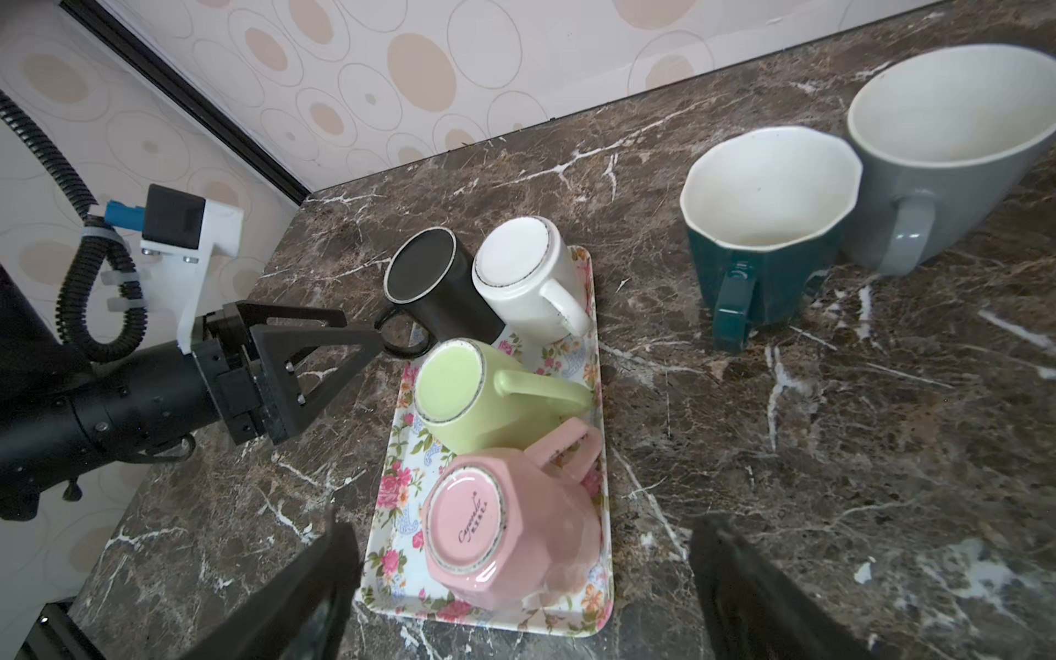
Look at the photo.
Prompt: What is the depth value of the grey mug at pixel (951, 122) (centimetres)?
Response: 21.8 centimetres.

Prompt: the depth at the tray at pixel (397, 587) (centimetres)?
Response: 30.5 centimetres.

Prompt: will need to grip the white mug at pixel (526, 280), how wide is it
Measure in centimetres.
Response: 7.6 centimetres.

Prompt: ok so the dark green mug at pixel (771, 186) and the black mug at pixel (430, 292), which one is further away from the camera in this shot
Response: The black mug.

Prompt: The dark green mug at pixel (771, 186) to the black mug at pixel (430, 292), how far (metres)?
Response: 0.254 metres.

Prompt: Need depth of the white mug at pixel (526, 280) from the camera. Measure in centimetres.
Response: 28.5 centimetres.

